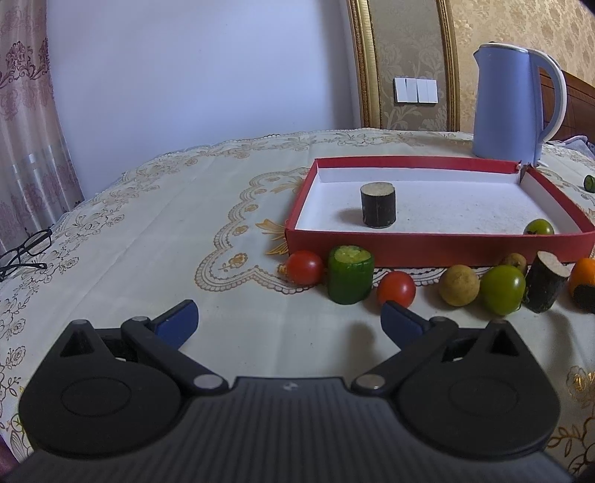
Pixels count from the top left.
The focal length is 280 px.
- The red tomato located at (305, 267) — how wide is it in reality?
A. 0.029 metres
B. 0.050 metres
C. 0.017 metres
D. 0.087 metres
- A.
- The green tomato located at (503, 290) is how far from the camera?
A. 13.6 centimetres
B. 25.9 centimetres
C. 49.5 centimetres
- A.
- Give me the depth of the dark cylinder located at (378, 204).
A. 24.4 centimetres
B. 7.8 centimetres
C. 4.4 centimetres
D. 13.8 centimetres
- A.
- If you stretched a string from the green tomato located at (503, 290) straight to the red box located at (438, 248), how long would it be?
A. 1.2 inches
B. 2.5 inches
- B.
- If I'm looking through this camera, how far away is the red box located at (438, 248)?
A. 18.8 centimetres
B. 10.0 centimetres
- A.
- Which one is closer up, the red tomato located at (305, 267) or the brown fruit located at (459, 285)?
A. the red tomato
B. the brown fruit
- B.
